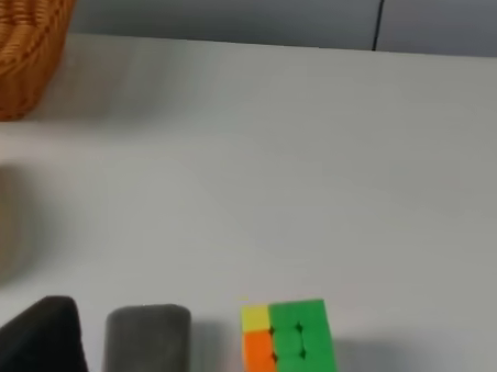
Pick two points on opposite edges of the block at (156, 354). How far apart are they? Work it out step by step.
Real size ≈ 5.0 cm
Edges: (105, 354), (189, 354)
Apparent size = 189 - 105 = 84 px
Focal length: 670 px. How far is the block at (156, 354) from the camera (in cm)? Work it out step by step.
Depth = focal length × real size / apparent size = 670 × 5.0 / 84 = 39.9 cm
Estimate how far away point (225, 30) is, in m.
0.753
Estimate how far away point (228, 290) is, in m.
0.476
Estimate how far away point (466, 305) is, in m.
0.491
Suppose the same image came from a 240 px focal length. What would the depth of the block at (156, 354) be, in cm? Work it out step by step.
Depth = focal length × real size / apparent size = 240 × 5.0 / 84 = 14.3 cm
